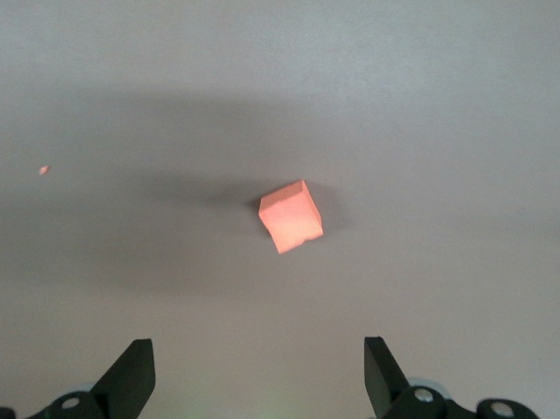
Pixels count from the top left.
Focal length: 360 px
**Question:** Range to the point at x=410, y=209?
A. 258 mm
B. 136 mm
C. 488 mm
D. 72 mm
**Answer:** C. 488 mm

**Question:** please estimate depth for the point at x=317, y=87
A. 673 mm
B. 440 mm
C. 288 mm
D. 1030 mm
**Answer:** B. 440 mm

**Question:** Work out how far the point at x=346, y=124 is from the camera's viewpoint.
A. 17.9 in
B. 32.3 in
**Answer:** A. 17.9 in

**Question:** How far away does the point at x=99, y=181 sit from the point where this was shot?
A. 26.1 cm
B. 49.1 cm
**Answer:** B. 49.1 cm

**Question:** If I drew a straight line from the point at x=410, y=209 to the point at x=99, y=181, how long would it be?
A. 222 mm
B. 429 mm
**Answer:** B. 429 mm

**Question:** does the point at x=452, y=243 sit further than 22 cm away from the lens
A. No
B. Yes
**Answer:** B. Yes

